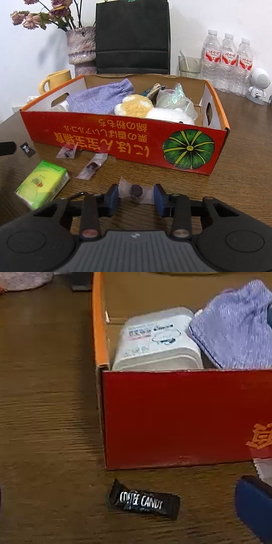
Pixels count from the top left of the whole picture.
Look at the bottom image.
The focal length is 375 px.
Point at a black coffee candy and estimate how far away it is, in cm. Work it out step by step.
Position in the image: (144, 499)
Opposite edges: (109, 492), (178, 510)
Size in the image = √((178 − 109)² + (510 − 492)²) = 71 px
Actual size ≈ 4.0 cm
Distance from the camera = focal length × actual size ÷ size in the image = 375 × 4.0 ÷ 71 = 21.1 cm
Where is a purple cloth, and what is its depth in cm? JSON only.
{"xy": [238, 325], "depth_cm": 31.5}
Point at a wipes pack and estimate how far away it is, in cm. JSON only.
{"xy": [155, 345], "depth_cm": 26.1}
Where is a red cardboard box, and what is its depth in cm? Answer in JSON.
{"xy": [270, 412], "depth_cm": 20.4}
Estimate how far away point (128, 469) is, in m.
0.23
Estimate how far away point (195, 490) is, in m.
0.21
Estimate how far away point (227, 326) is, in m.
0.31
